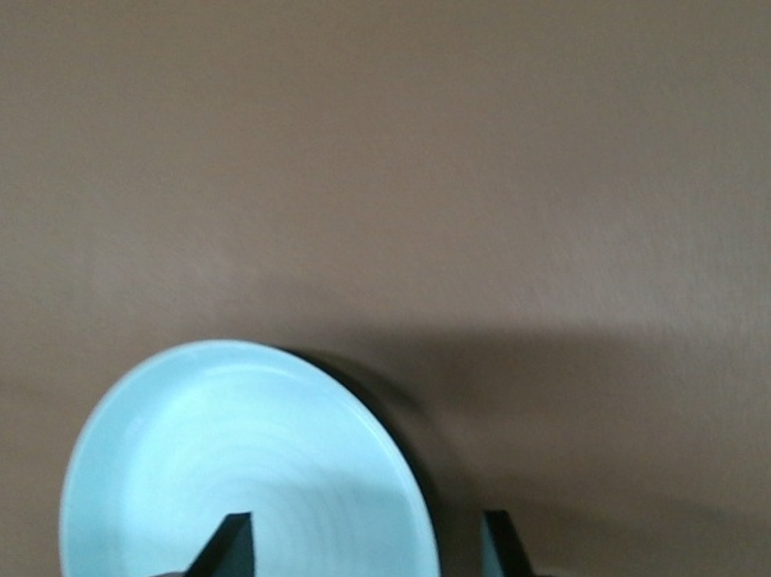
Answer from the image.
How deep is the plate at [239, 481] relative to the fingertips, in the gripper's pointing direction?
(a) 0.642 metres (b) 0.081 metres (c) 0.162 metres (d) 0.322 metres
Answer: b
